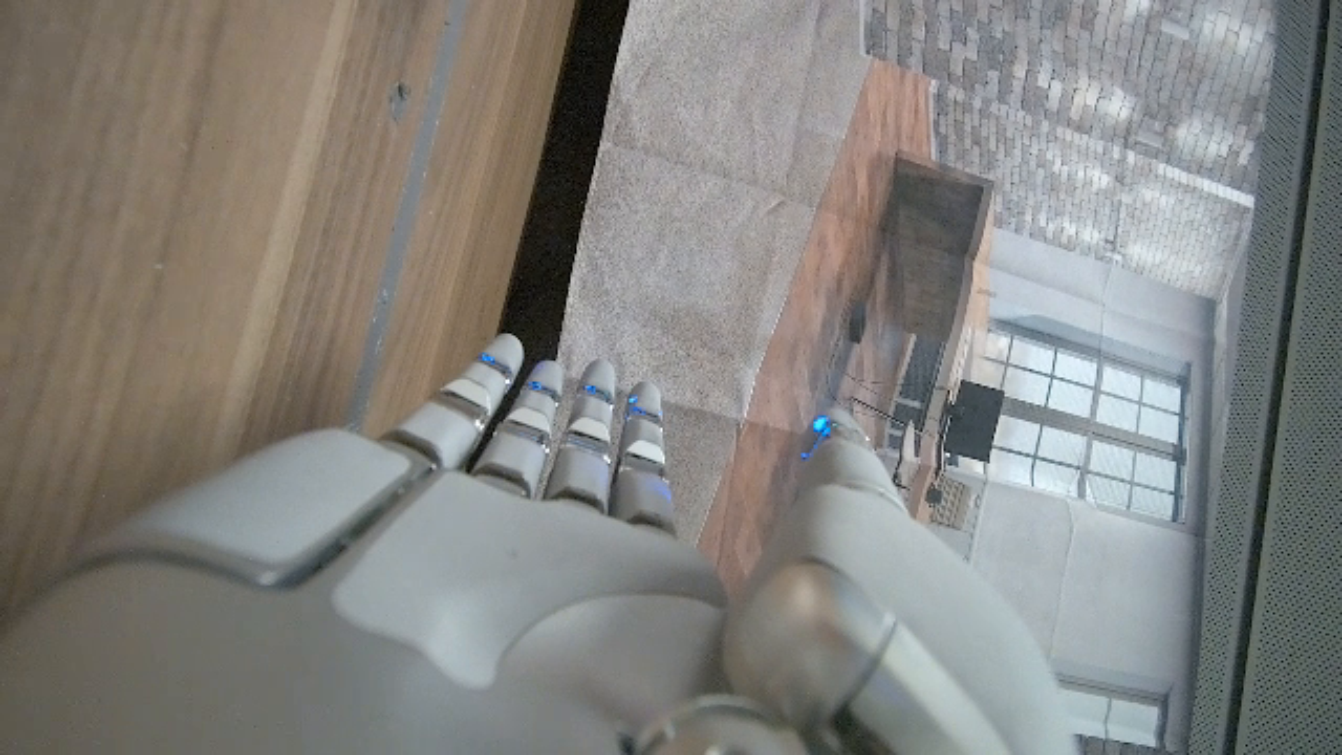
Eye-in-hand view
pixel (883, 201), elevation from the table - 36.1 centimeters
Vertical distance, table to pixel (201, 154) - 0.0 centimeters
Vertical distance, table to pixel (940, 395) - 47.2 centimeters
